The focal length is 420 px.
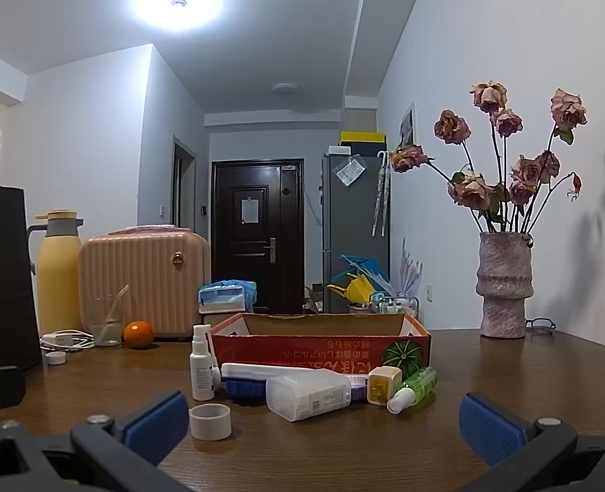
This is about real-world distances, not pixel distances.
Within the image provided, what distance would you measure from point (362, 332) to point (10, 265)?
0.659 meters

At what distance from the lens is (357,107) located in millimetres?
4042

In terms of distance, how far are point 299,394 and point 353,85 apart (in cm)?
380.7

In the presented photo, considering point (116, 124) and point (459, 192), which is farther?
point (116, 124)

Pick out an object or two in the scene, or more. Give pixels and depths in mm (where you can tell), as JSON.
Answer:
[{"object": "clear plastic box", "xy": [309, 397]}, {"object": "tape roll", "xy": [211, 420], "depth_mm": 375}, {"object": "red cardboard box", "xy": [319, 344], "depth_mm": 563}, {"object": "blue-and-white brush", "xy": [262, 379]}, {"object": "upright white spray bottle", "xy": [201, 372], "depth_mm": 490}, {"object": "yellow-white case", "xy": [384, 385], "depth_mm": 465}]

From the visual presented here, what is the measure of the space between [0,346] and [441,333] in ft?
2.905

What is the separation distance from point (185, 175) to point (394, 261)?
2.491 meters

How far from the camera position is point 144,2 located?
2391 mm

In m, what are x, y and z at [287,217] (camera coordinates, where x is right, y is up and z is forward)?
(-0.187, 0.349, 5.143)

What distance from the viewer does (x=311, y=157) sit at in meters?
5.142

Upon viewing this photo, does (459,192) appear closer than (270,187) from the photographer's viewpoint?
Yes

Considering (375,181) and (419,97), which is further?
(375,181)

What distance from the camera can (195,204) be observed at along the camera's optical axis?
457.2cm

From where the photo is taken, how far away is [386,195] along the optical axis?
3.383m

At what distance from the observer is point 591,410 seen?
380 mm

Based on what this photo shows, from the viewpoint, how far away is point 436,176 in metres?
2.087

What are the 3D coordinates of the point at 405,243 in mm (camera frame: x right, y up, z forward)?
(701, 24, 2777)

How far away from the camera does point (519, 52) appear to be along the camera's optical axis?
3.467ft
